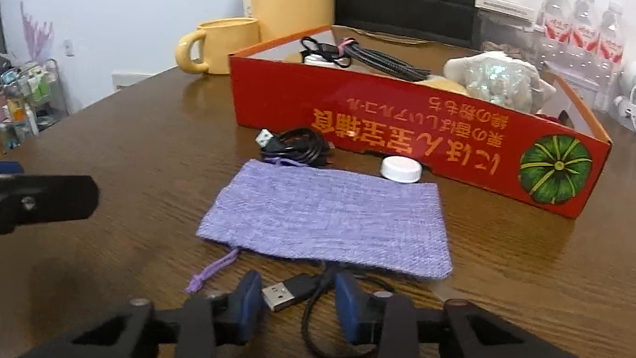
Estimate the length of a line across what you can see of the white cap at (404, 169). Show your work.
Real span ≈ 3.0 cm
Opposite edges: (381, 165), (421, 173)
Span in pixels = √((421 - 381)² + (173 - 165)²) = 41 px
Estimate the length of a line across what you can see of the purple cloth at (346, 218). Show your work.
Real span ≈ 14.2 cm
Opposite edges: (216, 200), (446, 232)
Span in pixels = √((446 - 216)² + (232 - 200)²) = 232 px
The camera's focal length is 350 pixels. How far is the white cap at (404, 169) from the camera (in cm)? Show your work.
Distance from the camera = focal length × real span / span in pixels = 350 × 3.0 / 41 = 25.6 cm
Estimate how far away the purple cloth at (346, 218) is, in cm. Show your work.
Distance from the camera = focal length × real span / span in pixels = 350 × 14.2 / 232 = 21.4 cm
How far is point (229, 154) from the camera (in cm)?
28.6
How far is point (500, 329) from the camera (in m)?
0.071
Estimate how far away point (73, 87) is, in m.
1.369
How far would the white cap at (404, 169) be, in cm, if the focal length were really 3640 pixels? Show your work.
Distance from the camera = focal length × real span / span in pixels = 3640 × 3.0 / 41 = 266.3 cm
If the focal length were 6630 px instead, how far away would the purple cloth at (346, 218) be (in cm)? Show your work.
Distance from the camera = focal length × real span / span in pixels = 6630 × 14.2 / 232 = 405.8 cm
